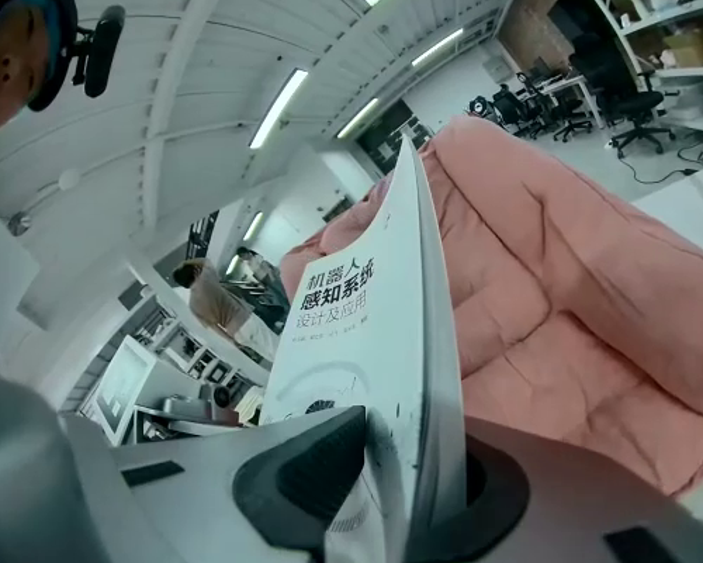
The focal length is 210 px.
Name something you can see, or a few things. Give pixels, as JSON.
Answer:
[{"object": "book", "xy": [384, 324]}, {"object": "seat", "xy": [594, 324]}]

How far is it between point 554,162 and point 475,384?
454 mm

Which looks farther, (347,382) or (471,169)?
(471,169)

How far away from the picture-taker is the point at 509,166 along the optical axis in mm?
317

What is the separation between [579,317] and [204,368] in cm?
300.4

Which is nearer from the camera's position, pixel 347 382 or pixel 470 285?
pixel 347 382

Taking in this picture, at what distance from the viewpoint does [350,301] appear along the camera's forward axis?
0.150m

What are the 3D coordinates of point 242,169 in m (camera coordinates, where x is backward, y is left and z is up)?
(-3.646, 2.040, 2.064)

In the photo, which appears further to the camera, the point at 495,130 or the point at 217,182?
the point at 217,182

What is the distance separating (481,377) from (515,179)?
0.402m

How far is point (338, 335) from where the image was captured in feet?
0.476

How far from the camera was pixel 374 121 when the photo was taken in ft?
14.961

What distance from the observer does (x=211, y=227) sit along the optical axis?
15.999 ft

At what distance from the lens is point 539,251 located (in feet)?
1.022

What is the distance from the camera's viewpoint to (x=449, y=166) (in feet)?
1.440

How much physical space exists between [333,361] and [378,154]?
225.54 inches

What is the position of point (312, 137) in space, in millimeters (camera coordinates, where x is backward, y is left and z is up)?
(-4266, 909, 3115)

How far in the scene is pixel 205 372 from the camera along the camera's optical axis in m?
2.115
